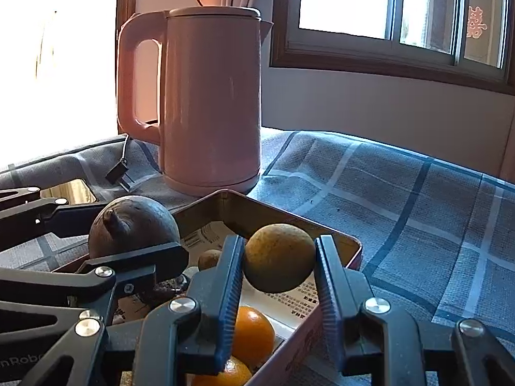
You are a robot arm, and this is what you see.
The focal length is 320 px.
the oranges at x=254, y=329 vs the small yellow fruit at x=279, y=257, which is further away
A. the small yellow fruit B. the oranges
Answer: B
